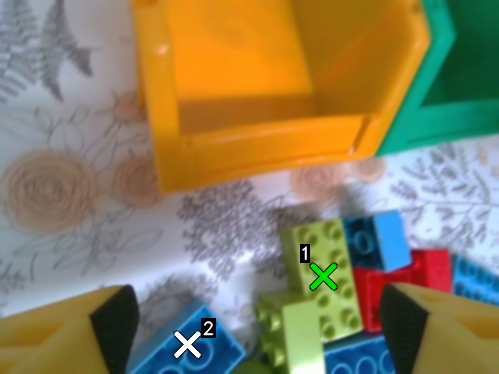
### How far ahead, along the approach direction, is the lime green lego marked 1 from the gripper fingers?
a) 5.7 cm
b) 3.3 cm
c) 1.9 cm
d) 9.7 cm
a

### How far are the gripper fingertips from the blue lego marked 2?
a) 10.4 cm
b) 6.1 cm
b

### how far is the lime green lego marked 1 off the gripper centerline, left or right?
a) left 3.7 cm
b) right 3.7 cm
b

